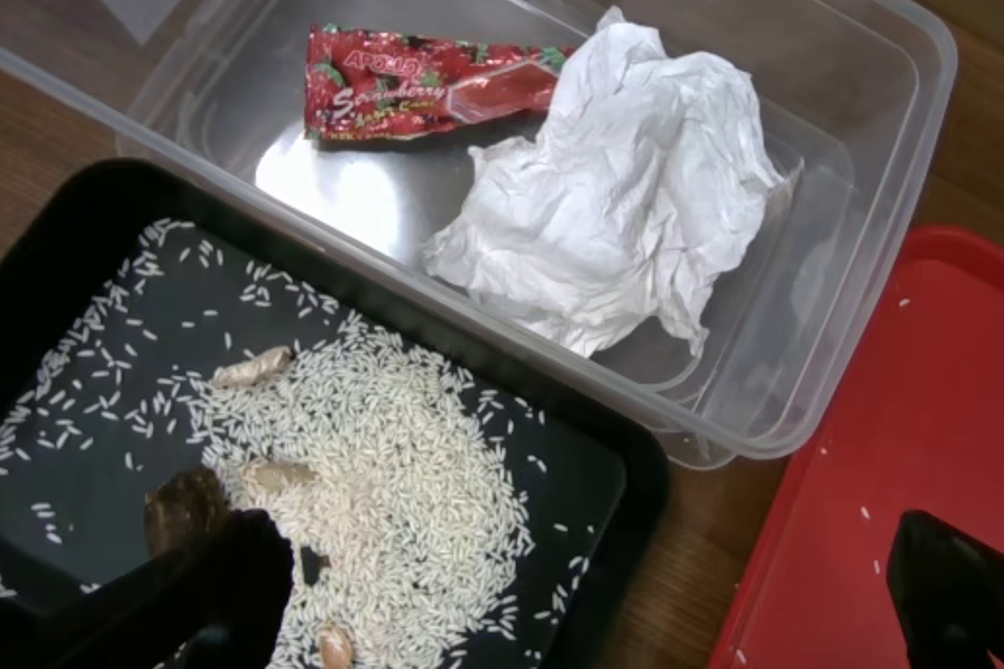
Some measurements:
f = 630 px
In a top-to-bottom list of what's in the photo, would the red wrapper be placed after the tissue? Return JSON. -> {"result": "no"}
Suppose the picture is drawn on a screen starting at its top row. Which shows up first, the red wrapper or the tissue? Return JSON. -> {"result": "the red wrapper"}
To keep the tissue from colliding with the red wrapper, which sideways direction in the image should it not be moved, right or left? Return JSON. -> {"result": "left"}
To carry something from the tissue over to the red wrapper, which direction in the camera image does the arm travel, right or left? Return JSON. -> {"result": "left"}
